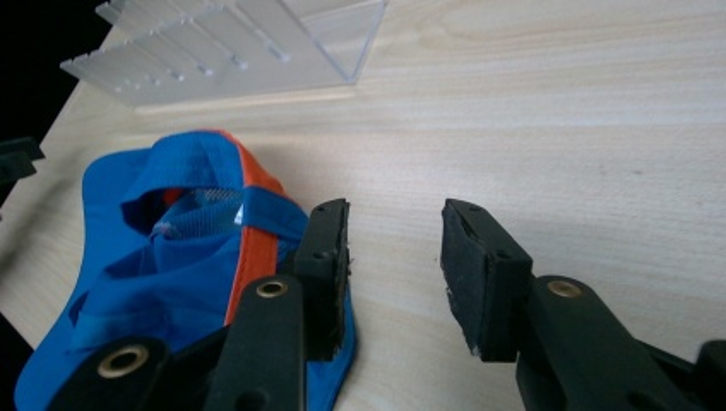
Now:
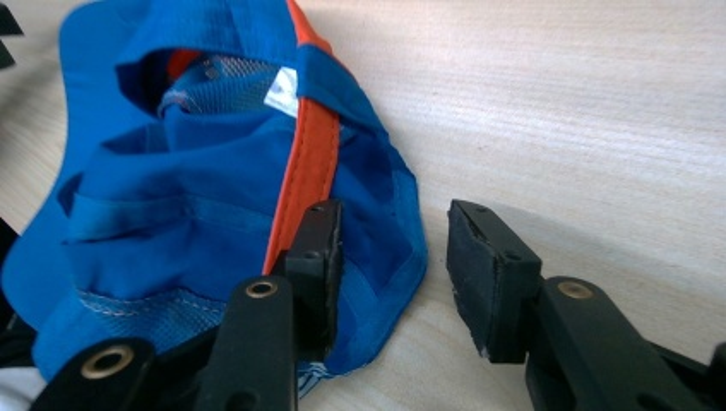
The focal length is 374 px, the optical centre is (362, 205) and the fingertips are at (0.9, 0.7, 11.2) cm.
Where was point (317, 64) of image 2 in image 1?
[258, 199]
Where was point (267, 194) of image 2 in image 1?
[222, 300]
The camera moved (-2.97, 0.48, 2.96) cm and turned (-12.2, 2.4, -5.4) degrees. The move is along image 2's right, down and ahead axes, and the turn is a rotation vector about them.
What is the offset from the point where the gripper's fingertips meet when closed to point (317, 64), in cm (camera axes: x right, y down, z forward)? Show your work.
Same point in image 1: (258, 199)
Lens distortion: small
With the camera's turn undone = (258, 199) rotated by (12.2, -2.4, 5.4) degrees = (242, 106)
Parallax in x = 242 − 317 = -75 px
Pixels from centre = 242 − 362 = -120 px
Depth = (focal length × move right − pixels from centre × move ahead) ÷ parallax = (374 × (-2.97) − (-120) × 2.96) ÷ (-75) = (-1110.78 − (-355.2)) ÷ (-75) = -755.58 ÷ (-75) = 10.1 cm
Right of the camera = (x − centre x) × depth ÷ focal length = (317 − 362) × 10.1 ÷ 374 = -1.2 cm
Down from the camera = (y − centre y) × depth ÷ focal length = (64 − 205) × 10.1 ÷ 374 = -3.8 cm
From the fingertips = (right, down, depth) − fingertips = (-1.2, -3.8, 10.1) − (0.9, 0.7, 11.2) = (-2.1, -4.5, -1.1) cm
Would closing now pinch that exact spot? no
